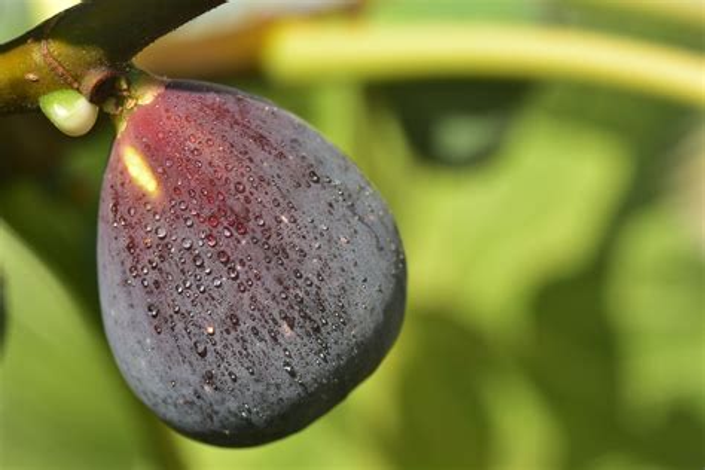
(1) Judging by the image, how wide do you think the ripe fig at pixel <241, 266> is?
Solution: 4.4 cm
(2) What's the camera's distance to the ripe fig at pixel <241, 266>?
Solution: 25.7 cm
